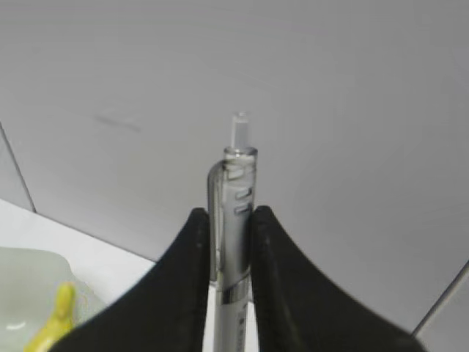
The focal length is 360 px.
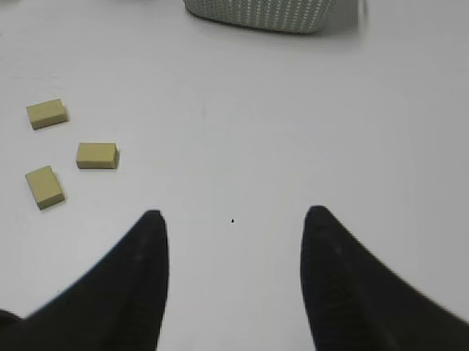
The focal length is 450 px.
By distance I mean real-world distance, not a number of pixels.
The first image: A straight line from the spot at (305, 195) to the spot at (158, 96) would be 12.0 cm long.
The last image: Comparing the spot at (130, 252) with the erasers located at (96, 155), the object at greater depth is the erasers located at (96, 155).
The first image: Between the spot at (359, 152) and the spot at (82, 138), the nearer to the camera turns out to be the spot at (359, 152).
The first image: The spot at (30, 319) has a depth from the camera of 29.1 cm.
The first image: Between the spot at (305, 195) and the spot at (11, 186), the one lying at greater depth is the spot at (11, 186).
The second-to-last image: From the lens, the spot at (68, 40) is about 25.1 cm away.
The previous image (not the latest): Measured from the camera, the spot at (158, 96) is 24.7 cm away.
